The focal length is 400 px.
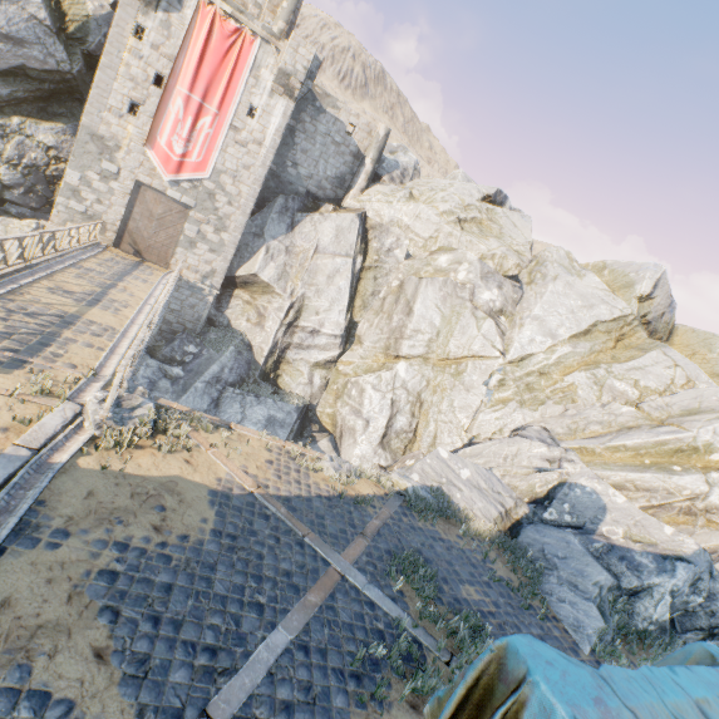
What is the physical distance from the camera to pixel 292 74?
72.4 ft

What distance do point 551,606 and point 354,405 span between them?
14471mm

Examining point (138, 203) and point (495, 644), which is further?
point (138, 203)

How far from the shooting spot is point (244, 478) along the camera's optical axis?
27.8 ft

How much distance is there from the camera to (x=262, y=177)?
23.8 metres

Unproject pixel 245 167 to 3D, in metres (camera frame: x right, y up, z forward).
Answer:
(-6.63, 11.22, 23.34)

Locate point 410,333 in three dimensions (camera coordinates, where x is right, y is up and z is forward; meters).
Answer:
(2.97, 1.54, 22.92)

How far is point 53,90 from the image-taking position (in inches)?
830

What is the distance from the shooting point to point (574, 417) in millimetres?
18054

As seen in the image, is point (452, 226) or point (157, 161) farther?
point (452, 226)

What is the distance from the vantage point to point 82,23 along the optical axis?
20517mm

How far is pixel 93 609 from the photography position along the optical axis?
484cm

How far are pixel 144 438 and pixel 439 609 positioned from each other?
260 inches

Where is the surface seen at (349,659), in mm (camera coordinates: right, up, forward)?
(-136, -4232, 5744)

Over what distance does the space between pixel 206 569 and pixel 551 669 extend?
5.04 metres

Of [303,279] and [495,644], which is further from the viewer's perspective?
[303,279]

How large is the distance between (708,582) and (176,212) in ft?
91.0

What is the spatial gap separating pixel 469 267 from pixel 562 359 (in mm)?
7667

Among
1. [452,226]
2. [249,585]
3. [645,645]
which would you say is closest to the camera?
[249,585]

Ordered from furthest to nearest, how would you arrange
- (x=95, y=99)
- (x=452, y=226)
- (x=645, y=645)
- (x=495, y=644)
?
(x=452, y=226), (x=95, y=99), (x=645, y=645), (x=495, y=644)

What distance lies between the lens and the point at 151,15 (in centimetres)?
1976

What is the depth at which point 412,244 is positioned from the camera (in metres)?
27.3

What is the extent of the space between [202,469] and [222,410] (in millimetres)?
15004
